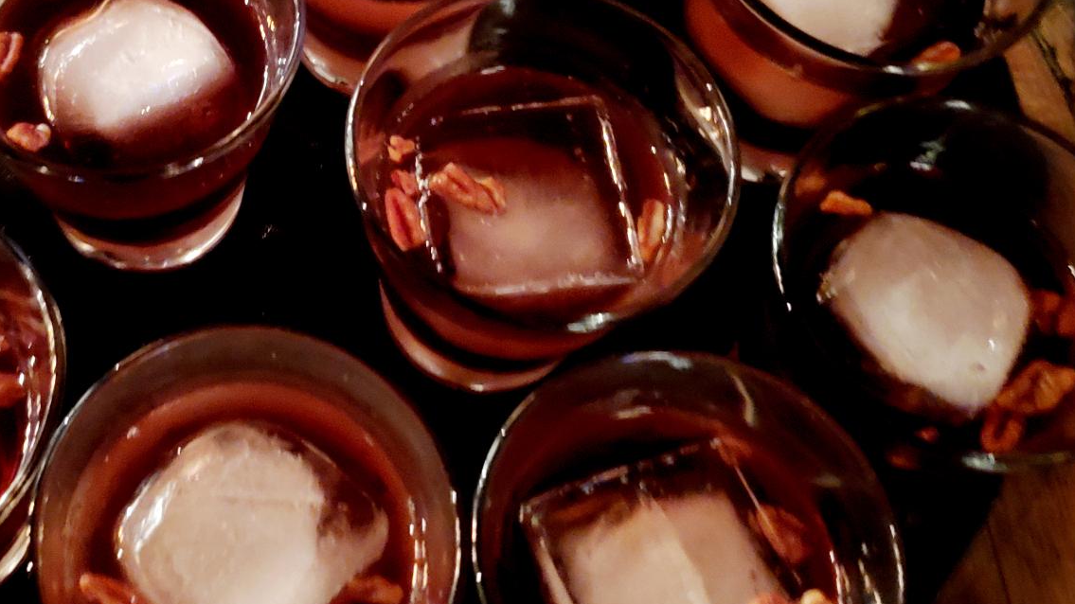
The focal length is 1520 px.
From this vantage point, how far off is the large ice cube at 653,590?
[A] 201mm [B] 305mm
B
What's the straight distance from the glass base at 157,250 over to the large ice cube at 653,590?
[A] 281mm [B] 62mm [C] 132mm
C
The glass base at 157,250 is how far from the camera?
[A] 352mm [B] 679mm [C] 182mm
A
